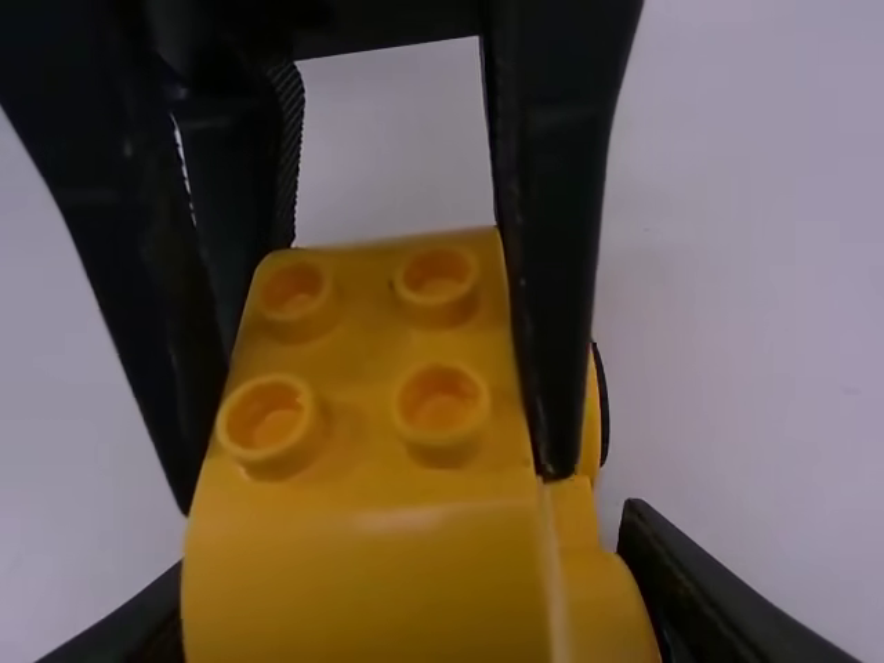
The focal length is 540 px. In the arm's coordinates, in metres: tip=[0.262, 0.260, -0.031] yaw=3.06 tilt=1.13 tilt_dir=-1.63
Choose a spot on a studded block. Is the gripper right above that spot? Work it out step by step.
Studded block: at (366, 359)
Where the gripper would land: (447, 536)
Offset right in the image ≈ -0.006 m
Offset up in the image ≈ 0.004 m
Image right, in the arm's axes = (cos(yaw), sin(yaw)) = (cos(3.06), sin(3.06)) = (-0.997, 0.082)
Image up, in the arm's axes = (-sin(yaw), cos(yaw)) = (-0.082, -0.997)
Move = offset right × image right + offset up × image up = -0.006 × (-0.997, 0.082) + 0.004 × (-0.082, -0.997) = (0.006, -0.004) m
New position = tip + move = (0.262, 0.260) + (0.006, -0.004) = (0.268, 0.256) m
Length of the move = √(0.006² + (-0.004)²) = 0.007 m
Lined up (within 0.02 m)? 0.007 < 0.02, so yes
